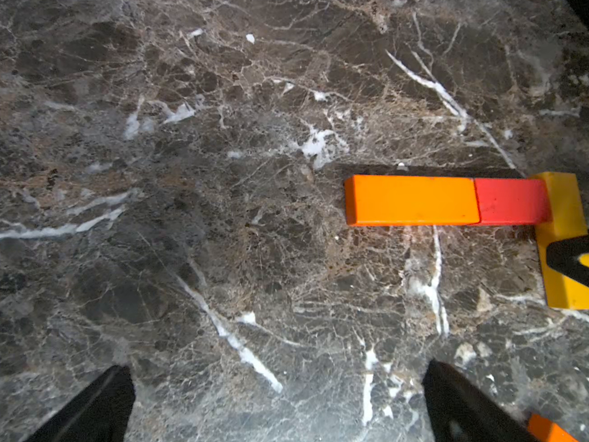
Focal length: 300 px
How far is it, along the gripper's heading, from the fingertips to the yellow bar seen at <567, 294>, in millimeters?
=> 94 mm in the pointing direction.
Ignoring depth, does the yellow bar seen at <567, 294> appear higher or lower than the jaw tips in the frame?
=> The yellow bar seen at <567, 294> is higher in the frame.
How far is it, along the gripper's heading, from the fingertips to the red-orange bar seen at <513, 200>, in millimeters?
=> 126 mm in the pointing direction.
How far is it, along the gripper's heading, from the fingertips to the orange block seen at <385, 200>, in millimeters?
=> 109 mm in the pointing direction.
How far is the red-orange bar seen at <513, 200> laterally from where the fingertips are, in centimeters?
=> My estimate is 16.6 cm to the right.
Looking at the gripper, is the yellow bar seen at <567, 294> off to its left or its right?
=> Easy: right.
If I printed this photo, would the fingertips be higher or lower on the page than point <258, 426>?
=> The fingertips are higher in the photo.
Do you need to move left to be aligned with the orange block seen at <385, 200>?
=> No.
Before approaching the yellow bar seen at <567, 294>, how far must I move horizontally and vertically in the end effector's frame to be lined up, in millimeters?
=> The gripper should go 198 mm to the right and 54 mm down.
